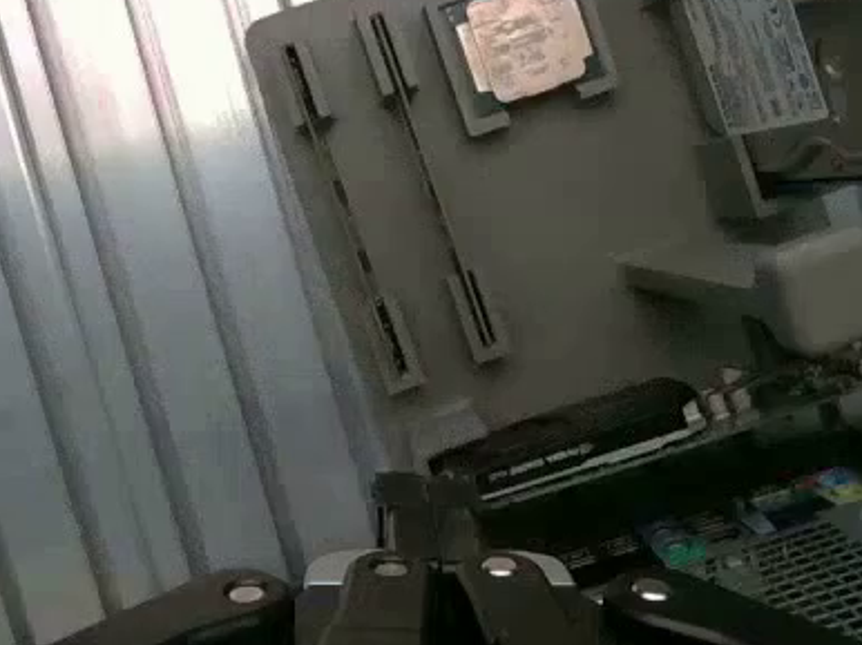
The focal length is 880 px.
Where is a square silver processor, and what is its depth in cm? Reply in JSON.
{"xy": [525, 39], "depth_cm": 34.7}
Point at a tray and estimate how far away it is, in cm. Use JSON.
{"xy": [586, 217], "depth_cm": 35.9}
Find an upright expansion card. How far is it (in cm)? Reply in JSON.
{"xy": [586, 438], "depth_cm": 29.2}
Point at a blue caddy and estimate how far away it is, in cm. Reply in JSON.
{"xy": [811, 18], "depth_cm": 26.0}
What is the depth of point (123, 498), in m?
0.363
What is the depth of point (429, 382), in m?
0.355
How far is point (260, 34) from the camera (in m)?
0.358
